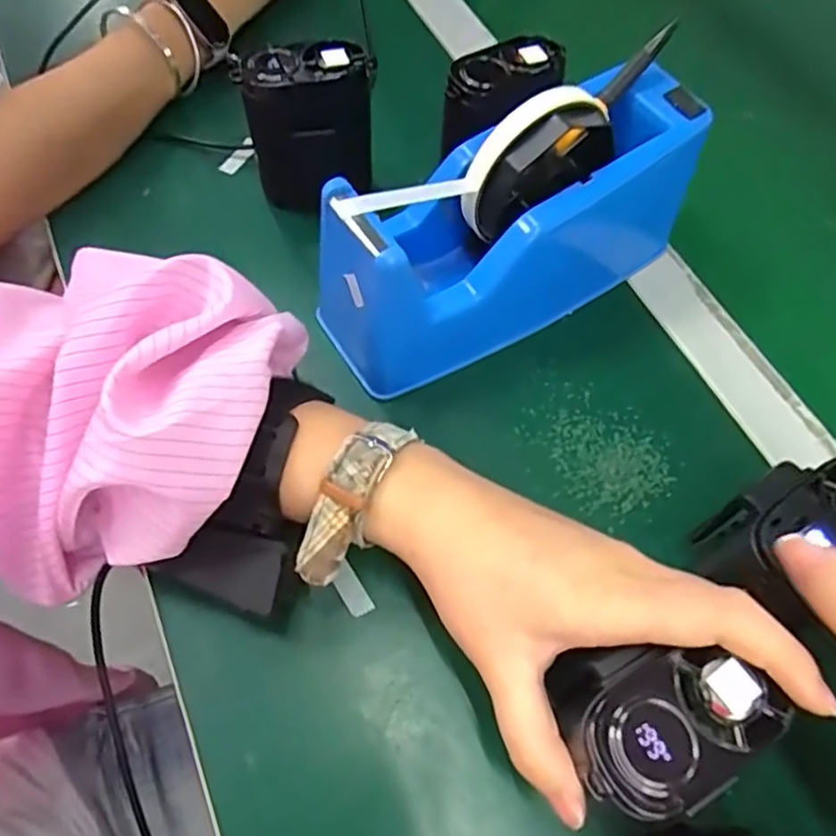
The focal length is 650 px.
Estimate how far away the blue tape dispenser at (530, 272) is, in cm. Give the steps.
Opposite edges: (318, 277), (706, 139)
Physical span ≈ 21.0 cm
Apparent span = sqrt((706 - 318)^2 + (277 - 139)^2) = 412 px
Distance = focal length * physical span / apparent span = 650 * 21.0 / 412 = 33.1 cm
